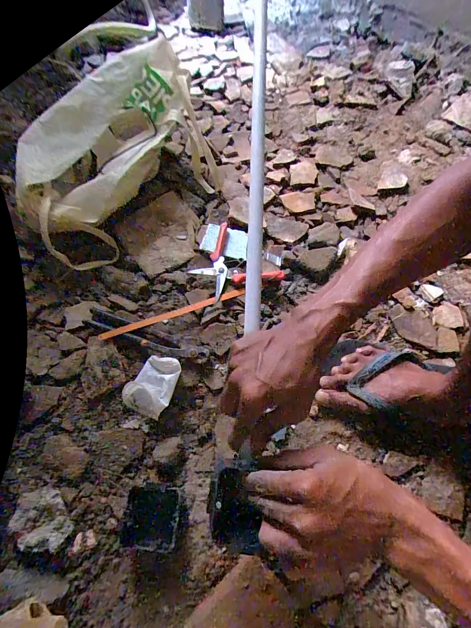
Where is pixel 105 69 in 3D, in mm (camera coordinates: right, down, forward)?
(-235, -442, 565)

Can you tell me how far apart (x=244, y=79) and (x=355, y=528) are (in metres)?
1.048

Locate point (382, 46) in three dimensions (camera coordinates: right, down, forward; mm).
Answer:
(450, -815, 953)

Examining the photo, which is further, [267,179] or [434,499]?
[267,179]

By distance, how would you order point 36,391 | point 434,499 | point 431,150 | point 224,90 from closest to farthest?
point 434,499 → point 36,391 → point 431,150 → point 224,90

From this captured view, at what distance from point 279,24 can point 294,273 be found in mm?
925

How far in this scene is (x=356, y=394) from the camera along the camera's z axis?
0.464m

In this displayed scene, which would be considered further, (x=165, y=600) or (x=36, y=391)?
(x=36, y=391)

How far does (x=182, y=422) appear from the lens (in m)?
0.484

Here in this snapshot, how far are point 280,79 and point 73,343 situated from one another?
903 mm

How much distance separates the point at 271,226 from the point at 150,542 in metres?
0.567

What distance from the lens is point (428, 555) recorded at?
231mm

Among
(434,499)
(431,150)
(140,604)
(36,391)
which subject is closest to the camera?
(140,604)

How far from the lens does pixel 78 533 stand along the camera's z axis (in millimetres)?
405

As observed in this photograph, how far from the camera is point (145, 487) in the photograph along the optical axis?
17.32 inches

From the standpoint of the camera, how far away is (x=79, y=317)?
54.4 centimetres

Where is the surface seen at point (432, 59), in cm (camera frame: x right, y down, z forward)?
(56.2, -72.4, 89.0)

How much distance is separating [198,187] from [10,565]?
675 millimetres

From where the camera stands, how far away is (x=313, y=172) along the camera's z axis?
71.8 cm

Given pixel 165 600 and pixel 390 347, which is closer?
pixel 165 600

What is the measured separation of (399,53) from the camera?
0.921m

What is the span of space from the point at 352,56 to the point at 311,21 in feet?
0.606

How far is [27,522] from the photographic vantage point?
1.267 ft
